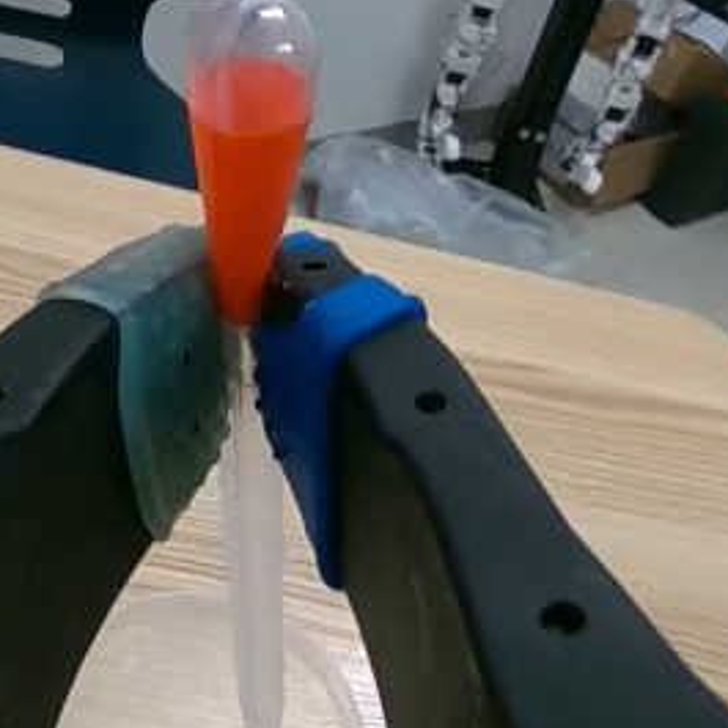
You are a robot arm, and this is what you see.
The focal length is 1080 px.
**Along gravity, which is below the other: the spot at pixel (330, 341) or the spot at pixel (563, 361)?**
the spot at pixel (563, 361)

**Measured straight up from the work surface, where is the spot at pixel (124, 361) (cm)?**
25.3 cm

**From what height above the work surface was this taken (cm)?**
32.0 cm

